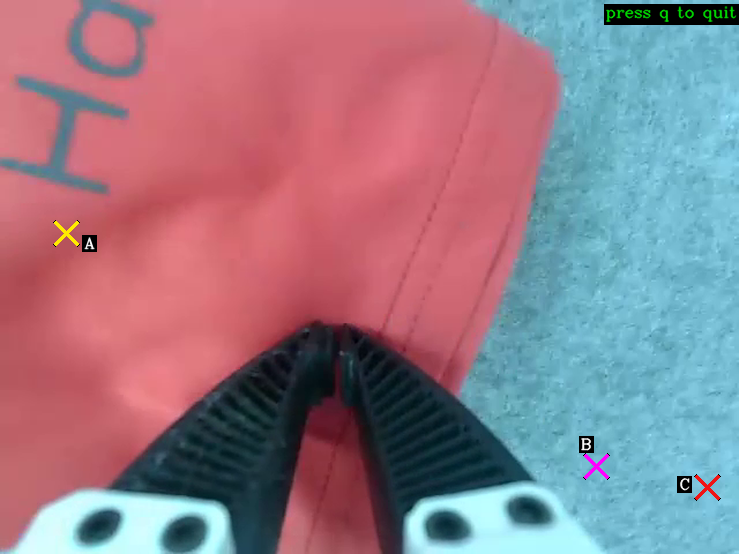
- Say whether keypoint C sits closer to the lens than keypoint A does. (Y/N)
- N
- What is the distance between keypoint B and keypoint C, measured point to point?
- 5.9 centimetres
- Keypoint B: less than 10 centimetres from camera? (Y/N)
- N
